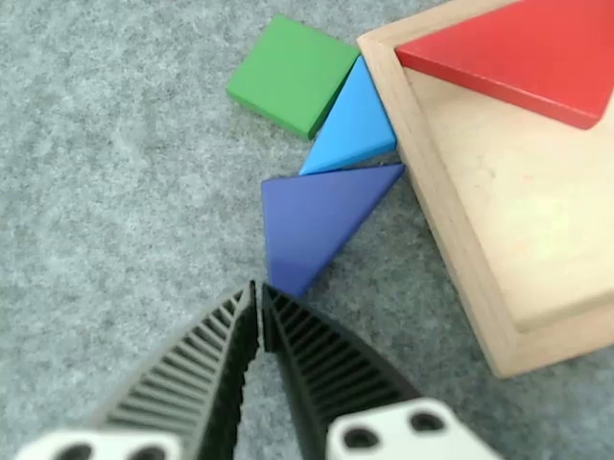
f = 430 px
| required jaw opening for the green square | 1.4 in |
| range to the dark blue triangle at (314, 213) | 5.5 in |
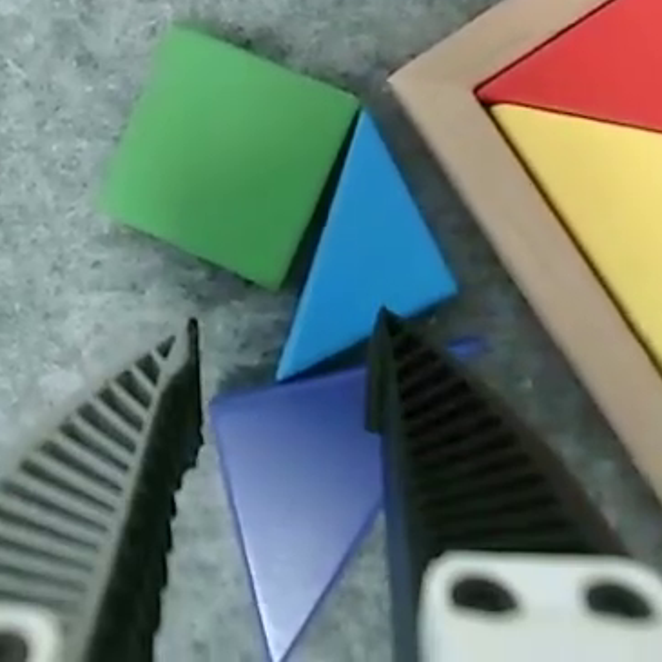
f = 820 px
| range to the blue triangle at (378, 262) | 5.4 in |
